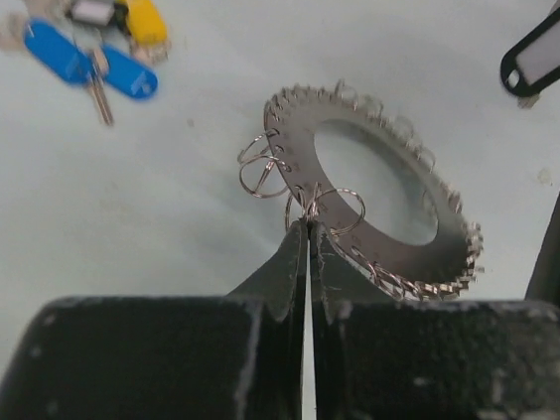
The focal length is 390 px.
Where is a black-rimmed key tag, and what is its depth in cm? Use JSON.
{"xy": [89, 8], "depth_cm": 24.5}
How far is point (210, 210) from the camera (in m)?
0.23
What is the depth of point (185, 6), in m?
0.27
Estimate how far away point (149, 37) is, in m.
0.25
